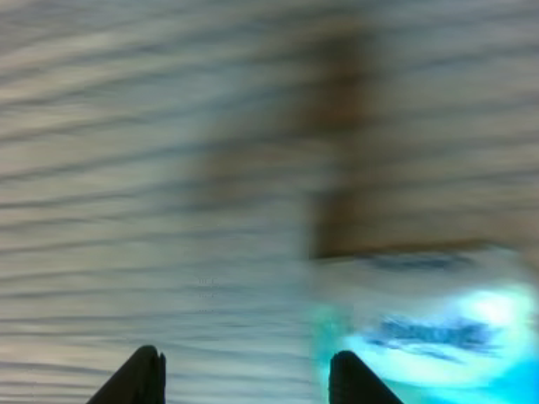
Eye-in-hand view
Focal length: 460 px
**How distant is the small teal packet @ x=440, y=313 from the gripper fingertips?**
around 6.1cm

